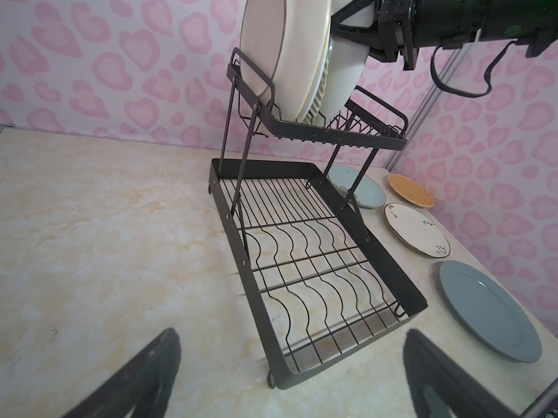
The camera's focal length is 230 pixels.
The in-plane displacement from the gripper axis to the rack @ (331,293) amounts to 8 centimetres to the right and 24 centimetres down.
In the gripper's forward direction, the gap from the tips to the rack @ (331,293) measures 26 centimetres.
